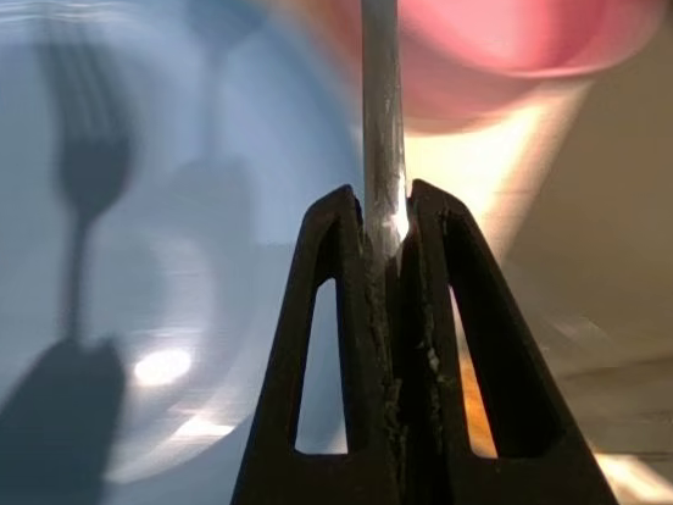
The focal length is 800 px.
> Can you tell how far the surface at (321, 122) is from the camera, in inches?
10
> What's the distance to the surface at (591, 16) from the camera position, in inches?
12
> distance from the surface at (262, 256) to the surface at (100, 449), in inches?
3
